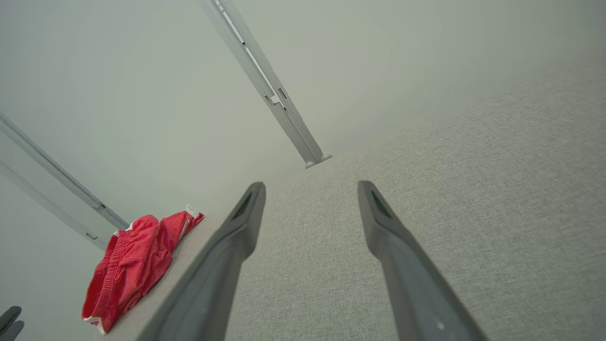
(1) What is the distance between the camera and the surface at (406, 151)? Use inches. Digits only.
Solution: 13.7
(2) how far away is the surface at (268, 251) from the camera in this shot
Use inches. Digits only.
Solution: 13.0
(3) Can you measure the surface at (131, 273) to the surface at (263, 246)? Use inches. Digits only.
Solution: 10.7
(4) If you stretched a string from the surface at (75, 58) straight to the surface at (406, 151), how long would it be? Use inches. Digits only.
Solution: 40.7
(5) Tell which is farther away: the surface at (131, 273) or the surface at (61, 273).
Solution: surface at (61, 273)
